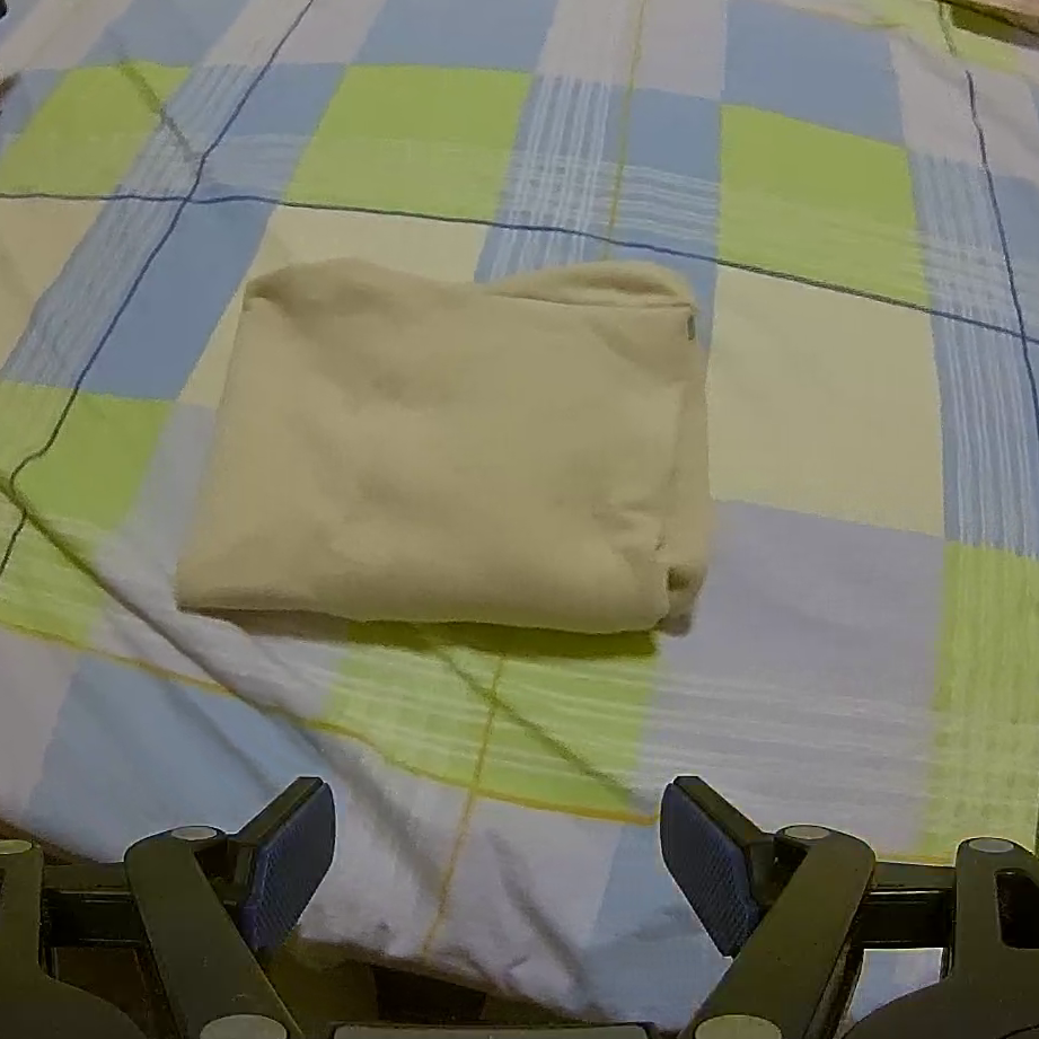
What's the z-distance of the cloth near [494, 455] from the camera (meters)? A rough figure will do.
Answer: 0.38m
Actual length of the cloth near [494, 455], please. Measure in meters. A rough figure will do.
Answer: 0.24m
